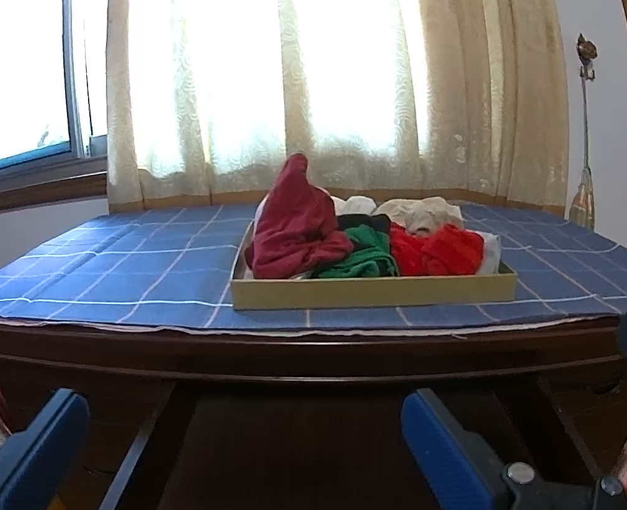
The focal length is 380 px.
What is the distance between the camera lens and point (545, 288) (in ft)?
1.371

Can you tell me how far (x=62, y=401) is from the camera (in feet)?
0.264

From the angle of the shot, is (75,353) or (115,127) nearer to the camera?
(75,353)

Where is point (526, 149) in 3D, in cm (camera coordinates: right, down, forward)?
(54.4, -26.6, 82.3)

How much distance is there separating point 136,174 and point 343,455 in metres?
0.811

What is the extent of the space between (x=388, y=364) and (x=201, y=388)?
0.244 metres

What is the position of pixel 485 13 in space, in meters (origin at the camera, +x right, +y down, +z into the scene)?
(0.434, -0.568, 0.702)

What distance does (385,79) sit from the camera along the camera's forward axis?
2.549ft

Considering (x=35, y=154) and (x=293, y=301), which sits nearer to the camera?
(x=293, y=301)

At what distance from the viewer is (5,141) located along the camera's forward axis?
3.072 feet

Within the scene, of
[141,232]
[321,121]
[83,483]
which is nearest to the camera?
[83,483]

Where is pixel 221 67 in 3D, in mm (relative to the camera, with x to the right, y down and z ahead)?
(-188, -424, 764)

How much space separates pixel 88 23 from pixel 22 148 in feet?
1.572

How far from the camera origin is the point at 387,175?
0.875 m

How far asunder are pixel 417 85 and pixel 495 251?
54.7 centimetres

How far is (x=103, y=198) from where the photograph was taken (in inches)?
35.88

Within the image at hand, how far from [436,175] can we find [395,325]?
24.54 inches

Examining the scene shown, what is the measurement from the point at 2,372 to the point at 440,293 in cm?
59.3

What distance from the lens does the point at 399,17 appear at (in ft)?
2.350

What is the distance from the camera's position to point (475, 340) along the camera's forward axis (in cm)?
32.7

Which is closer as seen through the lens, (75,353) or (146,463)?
(146,463)

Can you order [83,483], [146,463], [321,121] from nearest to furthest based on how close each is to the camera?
[146,463]
[83,483]
[321,121]

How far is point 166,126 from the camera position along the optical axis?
2.672ft
